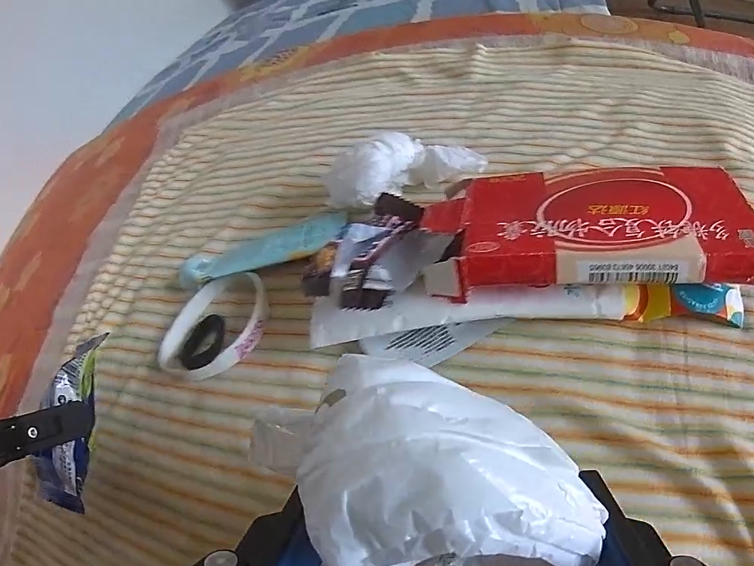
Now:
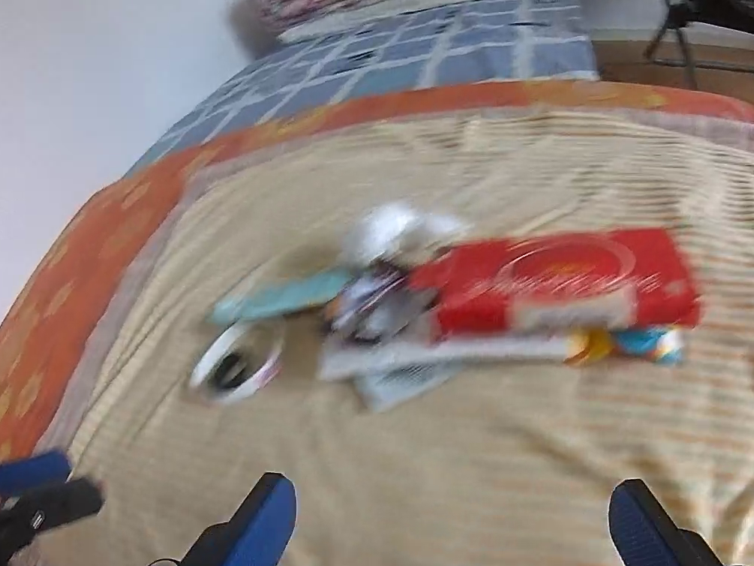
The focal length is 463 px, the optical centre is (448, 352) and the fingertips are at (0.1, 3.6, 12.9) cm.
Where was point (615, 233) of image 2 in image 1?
[667, 170]
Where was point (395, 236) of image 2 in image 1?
[397, 171]
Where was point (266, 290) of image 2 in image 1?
[245, 242]
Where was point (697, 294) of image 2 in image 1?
out of view
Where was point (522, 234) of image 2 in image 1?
[553, 169]
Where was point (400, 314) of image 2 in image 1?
[409, 266]
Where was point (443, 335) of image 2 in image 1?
[465, 291]
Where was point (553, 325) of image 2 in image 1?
[604, 279]
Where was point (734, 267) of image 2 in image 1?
out of view
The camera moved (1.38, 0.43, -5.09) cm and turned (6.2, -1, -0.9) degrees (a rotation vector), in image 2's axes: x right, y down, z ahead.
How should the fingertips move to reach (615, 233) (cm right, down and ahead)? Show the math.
Same point in image 1: (667, 170)
Lens distortion: too large to triangulate
Estimated depth: about 25.8 cm
Right of the camera: about 10.0 cm
Down from the camera: about -7.2 cm
Offset = (right, down, depth) - fingertips = (10.0, -7.2, 25.8) - (0.1, 3.6, 12.9) = (9.9, -10.8, 12.9) cm
Between the fingers? no
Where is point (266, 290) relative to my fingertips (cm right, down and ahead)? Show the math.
Same point in image 1: (245, 242)
Lens distortion: too large to triangulate
Estimated depth: about 31.5 cm
Right of the camera: about -13.2 cm
Down from the camera: about -4.5 cm
Offset = (right, down, depth) - fingertips = (-13.2, -4.5, 31.5) - (0.1, 3.6, 12.9) = (-13.3, -8.1, 18.6) cm
Between the fingers? no
